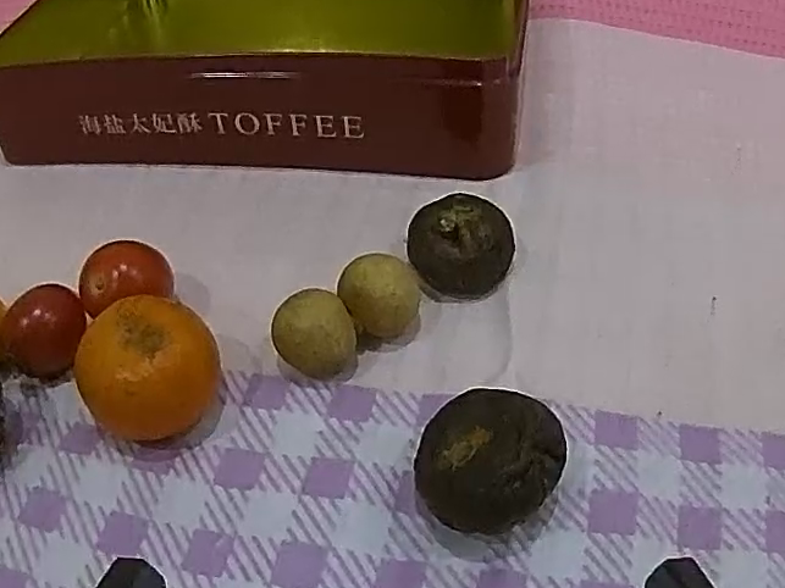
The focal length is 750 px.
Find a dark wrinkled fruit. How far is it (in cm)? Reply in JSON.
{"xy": [495, 445], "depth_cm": 17.4}
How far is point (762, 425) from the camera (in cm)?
20.2
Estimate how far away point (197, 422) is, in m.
0.211
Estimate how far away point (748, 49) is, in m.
0.344
